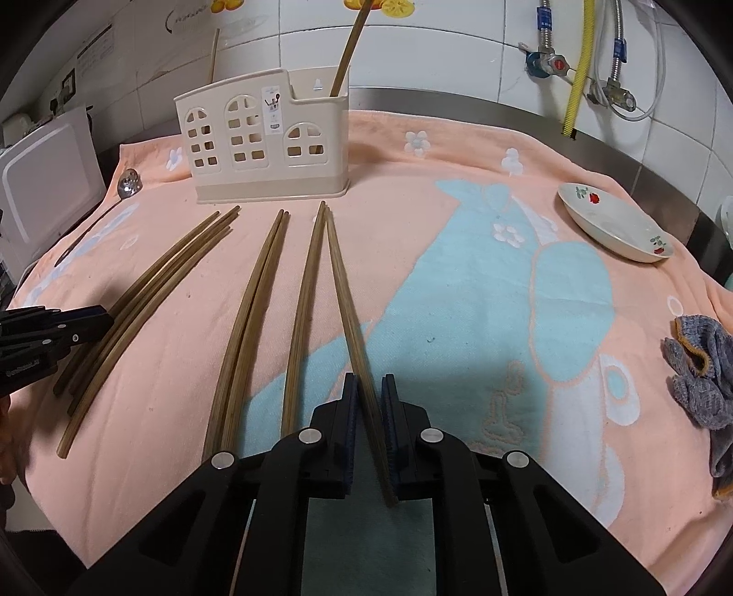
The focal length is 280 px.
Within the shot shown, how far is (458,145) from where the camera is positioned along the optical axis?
1.098ft

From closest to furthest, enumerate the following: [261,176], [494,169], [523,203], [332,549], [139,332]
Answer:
1. [332,549]
2. [139,332]
3. [261,176]
4. [523,203]
5. [494,169]

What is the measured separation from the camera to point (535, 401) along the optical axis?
0.396ft

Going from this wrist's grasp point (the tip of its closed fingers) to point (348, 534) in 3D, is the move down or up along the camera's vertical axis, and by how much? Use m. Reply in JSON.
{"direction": "down", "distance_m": 0.048}

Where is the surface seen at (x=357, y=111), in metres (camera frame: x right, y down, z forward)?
(-0.012, -0.281, 0.322)

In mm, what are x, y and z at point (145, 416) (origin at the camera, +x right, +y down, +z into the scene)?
(-118, 56, 109)

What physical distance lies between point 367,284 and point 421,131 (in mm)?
292

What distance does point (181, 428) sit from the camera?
10.8 centimetres

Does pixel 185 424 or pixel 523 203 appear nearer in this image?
pixel 185 424

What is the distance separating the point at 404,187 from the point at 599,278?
0.23 metres

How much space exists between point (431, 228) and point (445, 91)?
0.26m

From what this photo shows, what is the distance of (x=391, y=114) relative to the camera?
0.32 metres

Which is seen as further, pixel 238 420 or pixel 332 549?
pixel 238 420

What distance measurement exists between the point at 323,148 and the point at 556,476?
30.7 centimetres

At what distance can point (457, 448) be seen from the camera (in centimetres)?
6.7

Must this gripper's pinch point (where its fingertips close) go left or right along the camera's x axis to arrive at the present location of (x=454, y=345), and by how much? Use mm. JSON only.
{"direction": "right", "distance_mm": 47}

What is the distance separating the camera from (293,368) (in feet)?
0.44

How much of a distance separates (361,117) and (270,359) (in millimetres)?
353

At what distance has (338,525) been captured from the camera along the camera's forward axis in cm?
8.6

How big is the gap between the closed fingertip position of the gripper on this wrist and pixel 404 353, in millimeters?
29

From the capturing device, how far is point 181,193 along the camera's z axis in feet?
1.06

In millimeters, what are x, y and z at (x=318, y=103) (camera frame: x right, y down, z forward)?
(-43, -191, 205)

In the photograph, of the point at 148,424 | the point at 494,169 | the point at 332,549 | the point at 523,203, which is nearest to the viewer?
the point at 332,549

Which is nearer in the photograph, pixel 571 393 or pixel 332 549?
pixel 332 549

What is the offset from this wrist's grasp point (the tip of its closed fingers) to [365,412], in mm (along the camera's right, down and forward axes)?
(-1, 7, -12)

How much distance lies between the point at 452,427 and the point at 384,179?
0.957ft

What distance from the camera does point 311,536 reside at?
0.08 meters
